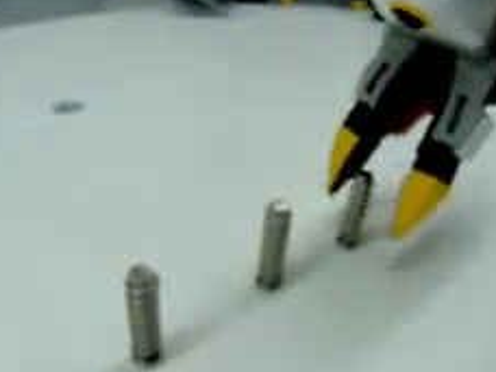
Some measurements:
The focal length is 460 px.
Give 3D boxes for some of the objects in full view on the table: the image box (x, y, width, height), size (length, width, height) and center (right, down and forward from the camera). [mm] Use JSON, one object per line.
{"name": "metal spring", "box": [126, 263, 35, 100], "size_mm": [13, 9, 57], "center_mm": [-49, 63, 204]}

